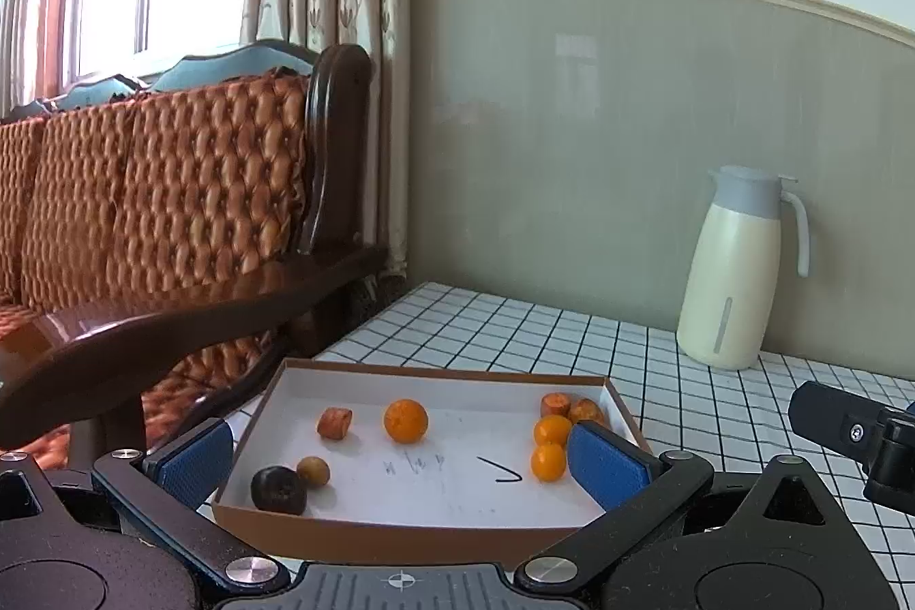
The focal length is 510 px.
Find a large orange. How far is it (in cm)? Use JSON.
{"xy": [403, 418], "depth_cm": 44.1}
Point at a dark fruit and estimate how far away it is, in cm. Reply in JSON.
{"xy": [279, 489], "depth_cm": 35.1}
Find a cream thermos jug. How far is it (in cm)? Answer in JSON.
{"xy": [737, 255], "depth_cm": 55.3}
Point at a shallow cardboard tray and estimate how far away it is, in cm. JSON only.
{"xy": [427, 501], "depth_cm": 38.2}
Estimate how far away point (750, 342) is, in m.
0.57
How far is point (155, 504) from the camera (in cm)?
7.4
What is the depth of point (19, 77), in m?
1.29
